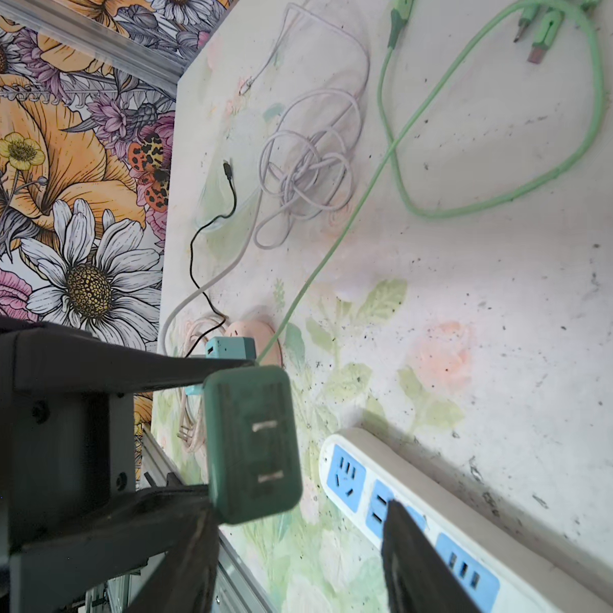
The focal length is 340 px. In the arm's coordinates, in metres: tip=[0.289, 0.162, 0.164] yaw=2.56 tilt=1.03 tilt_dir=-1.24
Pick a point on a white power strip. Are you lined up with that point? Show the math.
White power strip: pixel (508, 580)
Spot straight below the gripper: (529, 436)
Offset right in the image ≈ -0.003 m
Offset up in the image ≈ -0.062 m
Image right, in the arm's axes = (cos(yaw), sin(yaw)) = (cos(2.56), sin(2.56)) = (-0.836, 0.549)
Image up, in the arm's axes = (-sin(yaw), cos(yaw)) = (-0.549, -0.836)
Move = offset right · image right + offset up · image up = -0.003 · (-0.836, 0.549) + (-0.062) · (-0.549, -0.836) = (0.037, 0.050) m
Goal = tip + move = (0.289, 0.162) + (0.037, 0.050) = (0.326, 0.212) m
Distance to move = √(0.037² + 0.050²) = 0.062 m
Lined up (within 0.02 m)? 0.062 ≥ 0.02, so no
